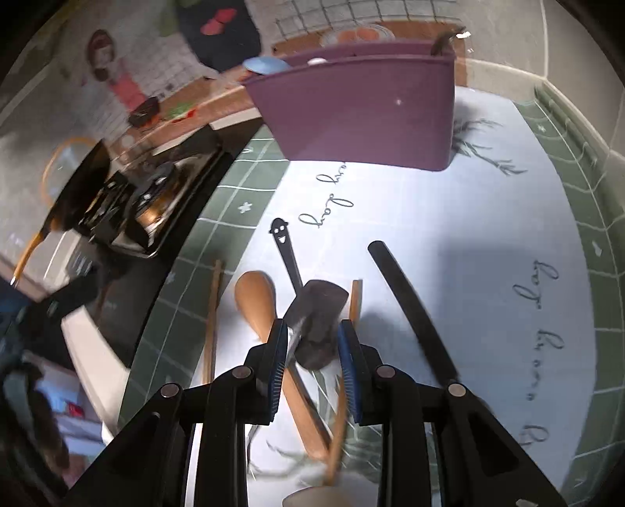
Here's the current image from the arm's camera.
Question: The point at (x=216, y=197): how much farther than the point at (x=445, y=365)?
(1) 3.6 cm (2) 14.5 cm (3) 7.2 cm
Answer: (2) 14.5 cm

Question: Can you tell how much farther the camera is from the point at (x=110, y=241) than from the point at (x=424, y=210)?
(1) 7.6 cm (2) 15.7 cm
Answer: (2) 15.7 cm

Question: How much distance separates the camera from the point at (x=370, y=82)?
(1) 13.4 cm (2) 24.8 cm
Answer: (1) 13.4 cm

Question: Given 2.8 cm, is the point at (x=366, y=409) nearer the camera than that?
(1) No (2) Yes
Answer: (1) No

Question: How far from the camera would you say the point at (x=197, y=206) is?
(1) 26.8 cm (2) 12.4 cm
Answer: (1) 26.8 cm

